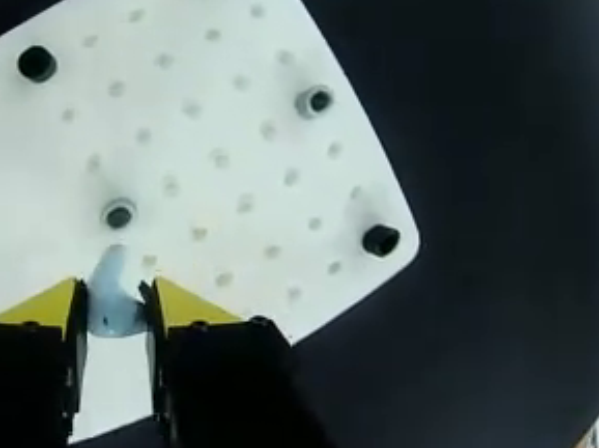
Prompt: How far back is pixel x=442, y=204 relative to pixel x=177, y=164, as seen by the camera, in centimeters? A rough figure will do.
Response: Something like 5 centimetres.

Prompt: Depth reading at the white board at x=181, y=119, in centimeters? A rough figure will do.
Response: Maybe 15 centimetres.

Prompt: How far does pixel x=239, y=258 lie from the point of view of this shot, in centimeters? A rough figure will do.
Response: The depth is 16 centimetres.

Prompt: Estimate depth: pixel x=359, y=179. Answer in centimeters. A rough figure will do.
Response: It's about 17 centimetres away.

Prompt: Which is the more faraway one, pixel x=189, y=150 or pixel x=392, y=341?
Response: Pixel x=392, y=341 is further.

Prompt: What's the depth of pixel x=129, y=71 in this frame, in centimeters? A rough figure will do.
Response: It's about 14 centimetres away.

